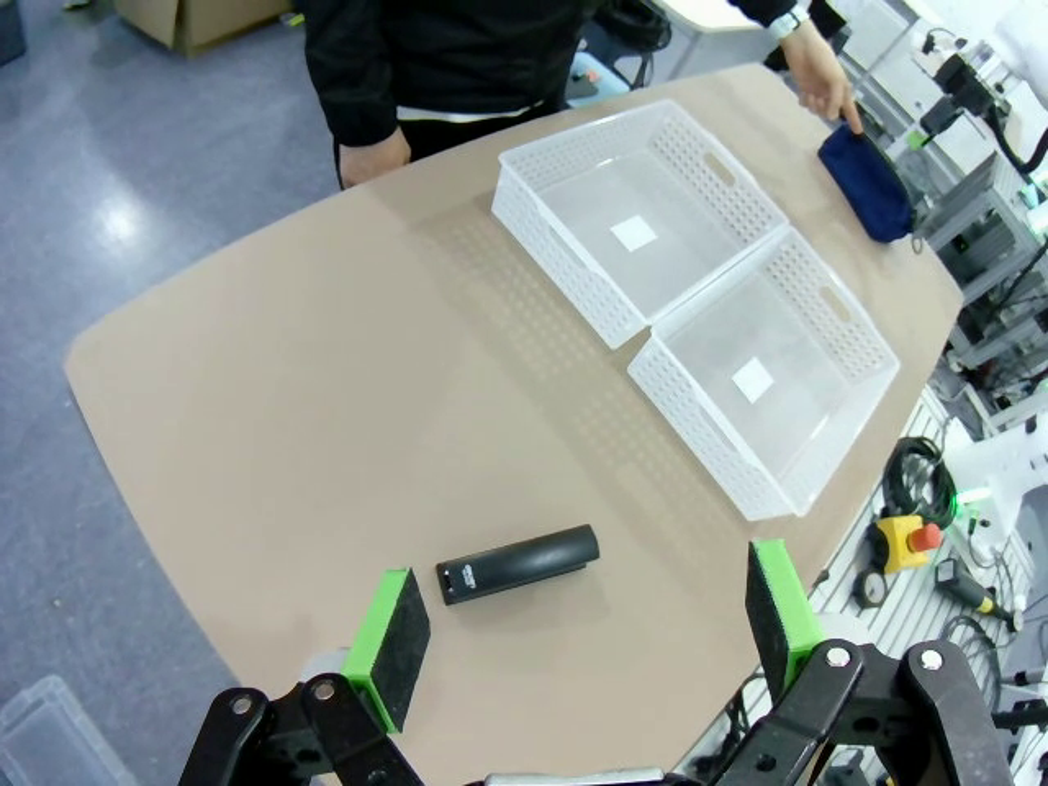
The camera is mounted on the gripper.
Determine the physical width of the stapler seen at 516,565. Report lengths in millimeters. 31 mm
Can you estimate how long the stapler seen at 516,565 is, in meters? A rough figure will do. 0.12 m
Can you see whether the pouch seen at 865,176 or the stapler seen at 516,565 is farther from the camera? the pouch
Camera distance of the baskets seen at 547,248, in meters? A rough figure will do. 0.55 m
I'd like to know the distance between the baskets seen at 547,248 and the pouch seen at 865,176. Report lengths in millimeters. 644 mm
